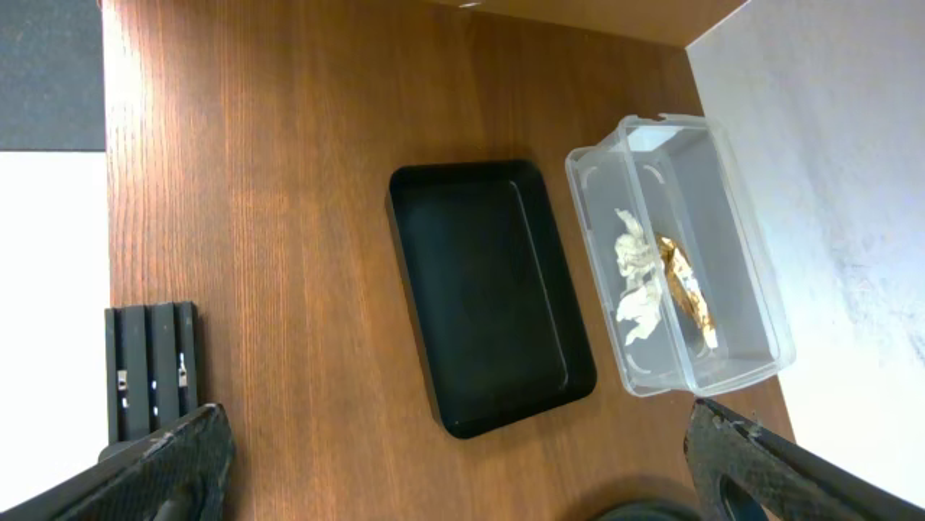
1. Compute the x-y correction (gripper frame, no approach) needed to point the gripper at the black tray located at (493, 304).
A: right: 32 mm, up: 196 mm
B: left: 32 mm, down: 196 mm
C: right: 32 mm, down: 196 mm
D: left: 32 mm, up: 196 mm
C
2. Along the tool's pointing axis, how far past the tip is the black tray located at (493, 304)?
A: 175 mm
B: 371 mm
B
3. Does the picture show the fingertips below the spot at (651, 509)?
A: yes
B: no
B
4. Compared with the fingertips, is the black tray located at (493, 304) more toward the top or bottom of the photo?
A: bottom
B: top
B
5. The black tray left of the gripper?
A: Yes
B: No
B
